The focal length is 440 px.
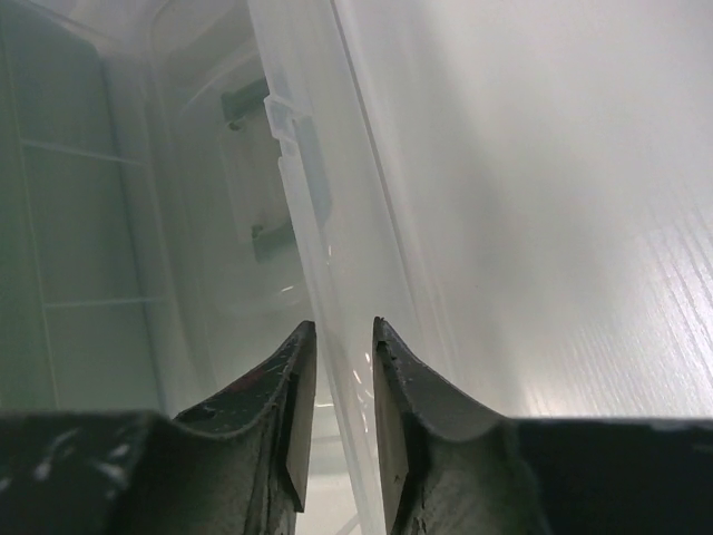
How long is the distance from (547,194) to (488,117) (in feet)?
0.16

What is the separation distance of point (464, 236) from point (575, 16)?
0.11m

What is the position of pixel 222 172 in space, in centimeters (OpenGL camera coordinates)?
(-9.6, 7.1, -31.1)

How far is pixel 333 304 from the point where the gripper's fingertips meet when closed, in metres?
0.09

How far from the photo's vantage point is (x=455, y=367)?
0.735ft

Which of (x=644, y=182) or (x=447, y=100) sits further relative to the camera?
(x=447, y=100)

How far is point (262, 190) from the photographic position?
0.29m

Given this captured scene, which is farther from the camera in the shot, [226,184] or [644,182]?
[226,184]

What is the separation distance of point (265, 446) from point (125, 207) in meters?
0.32

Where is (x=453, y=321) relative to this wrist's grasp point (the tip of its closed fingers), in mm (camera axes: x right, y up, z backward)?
(54, -6, -76)

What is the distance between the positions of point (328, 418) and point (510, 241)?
147 mm

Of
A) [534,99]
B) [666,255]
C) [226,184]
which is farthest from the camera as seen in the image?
[226,184]

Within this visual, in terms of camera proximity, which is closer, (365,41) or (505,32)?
(505,32)

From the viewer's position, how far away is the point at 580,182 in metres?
0.20

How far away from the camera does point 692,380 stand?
0.569ft

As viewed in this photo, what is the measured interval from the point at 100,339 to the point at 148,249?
76 millimetres

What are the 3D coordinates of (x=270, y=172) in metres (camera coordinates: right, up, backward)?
(-0.057, 0.065, -0.287)

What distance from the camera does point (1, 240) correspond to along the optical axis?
0.829ft

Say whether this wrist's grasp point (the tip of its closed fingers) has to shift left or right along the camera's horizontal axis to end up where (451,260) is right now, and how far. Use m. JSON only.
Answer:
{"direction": "right", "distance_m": 0.053}

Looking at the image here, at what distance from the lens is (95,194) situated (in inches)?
12.34

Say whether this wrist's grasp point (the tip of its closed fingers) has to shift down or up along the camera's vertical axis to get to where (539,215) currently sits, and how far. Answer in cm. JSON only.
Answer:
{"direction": "up", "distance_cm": 4.6}

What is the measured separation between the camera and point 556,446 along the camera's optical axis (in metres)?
0.03

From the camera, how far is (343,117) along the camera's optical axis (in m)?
0.25

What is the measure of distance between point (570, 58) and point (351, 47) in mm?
121

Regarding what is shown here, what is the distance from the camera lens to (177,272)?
1.069ft

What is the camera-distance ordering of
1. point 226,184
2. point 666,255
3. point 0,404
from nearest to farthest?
point 666,255 < point 0,404 < point 226,184

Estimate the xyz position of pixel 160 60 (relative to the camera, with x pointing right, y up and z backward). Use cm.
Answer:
(-15.6, 16.8, -34.6)
